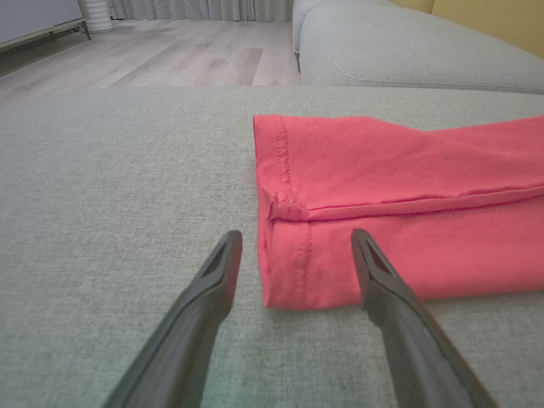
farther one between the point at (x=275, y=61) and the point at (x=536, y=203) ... the point at (x=275, y=61)
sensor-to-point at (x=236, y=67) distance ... 1711 mm
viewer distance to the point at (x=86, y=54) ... 2005 mm
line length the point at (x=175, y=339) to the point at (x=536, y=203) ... 201 mm
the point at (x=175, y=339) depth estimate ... 65 mm
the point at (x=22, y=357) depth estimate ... 107 mm
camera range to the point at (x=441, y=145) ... 174 mm
